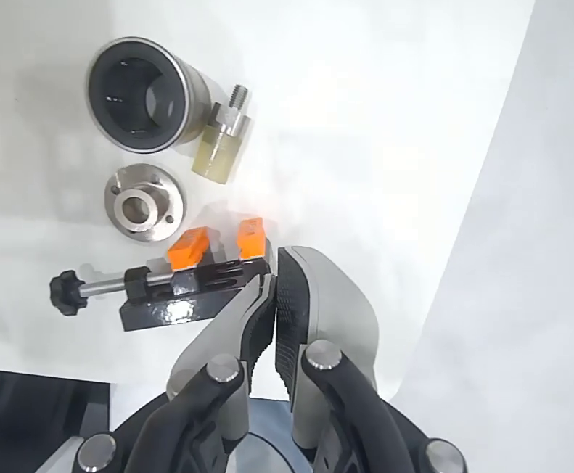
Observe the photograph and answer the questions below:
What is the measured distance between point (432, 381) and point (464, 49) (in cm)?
102.1

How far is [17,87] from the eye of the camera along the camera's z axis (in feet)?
0.751

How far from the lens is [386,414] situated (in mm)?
72

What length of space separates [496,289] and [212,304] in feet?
3.130

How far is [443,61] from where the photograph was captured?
0.785ft

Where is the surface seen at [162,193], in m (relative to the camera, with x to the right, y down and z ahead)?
(-0.089, -0.027, 0.249)

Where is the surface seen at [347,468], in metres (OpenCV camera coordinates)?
(0.013, 0.049, 0.072)

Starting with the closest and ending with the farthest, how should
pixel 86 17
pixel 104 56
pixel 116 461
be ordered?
pixel 116 461
pixel 104 56
pixel 86 17

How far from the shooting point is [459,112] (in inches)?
9.87

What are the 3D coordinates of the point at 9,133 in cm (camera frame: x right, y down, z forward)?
(-19.5, -7.1, 23.8)

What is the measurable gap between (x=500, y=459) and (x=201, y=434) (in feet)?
4.776

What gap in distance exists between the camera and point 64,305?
0.249 metres

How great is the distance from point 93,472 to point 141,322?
0.191 metres

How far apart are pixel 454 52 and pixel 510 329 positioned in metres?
0.998

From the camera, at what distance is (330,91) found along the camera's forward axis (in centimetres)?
24.2

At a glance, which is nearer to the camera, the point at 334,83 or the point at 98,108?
the point at 98,108

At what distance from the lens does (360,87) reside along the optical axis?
0.242 meters

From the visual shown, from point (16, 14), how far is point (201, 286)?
0.215 metres

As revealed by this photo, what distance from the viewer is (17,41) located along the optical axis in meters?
0.220

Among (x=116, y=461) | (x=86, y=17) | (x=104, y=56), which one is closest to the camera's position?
(x=116, y=461)

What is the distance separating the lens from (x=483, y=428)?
3.566 feet

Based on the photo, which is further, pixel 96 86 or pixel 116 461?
pixel 96 86

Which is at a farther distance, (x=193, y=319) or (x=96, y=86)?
(x=193, y=319)
